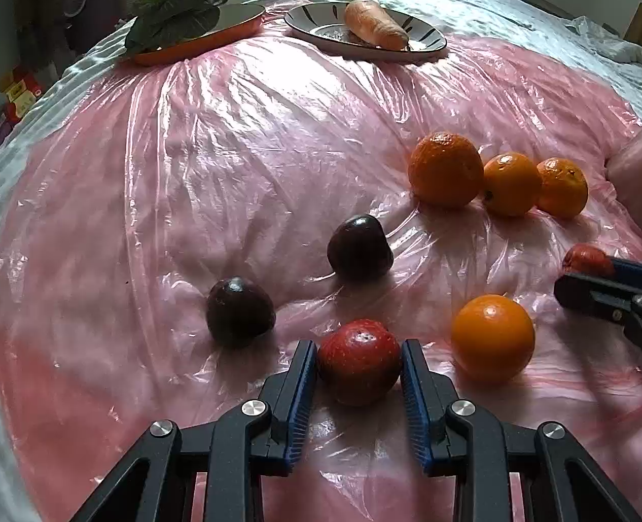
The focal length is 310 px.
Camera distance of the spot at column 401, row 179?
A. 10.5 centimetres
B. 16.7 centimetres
B. 16.7 centimetres

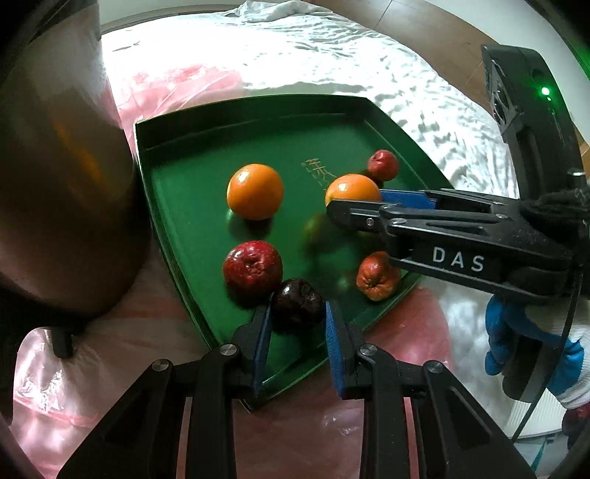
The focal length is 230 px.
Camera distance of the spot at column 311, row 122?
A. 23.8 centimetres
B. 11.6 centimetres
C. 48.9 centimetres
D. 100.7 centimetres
A. 23.8 centimetres

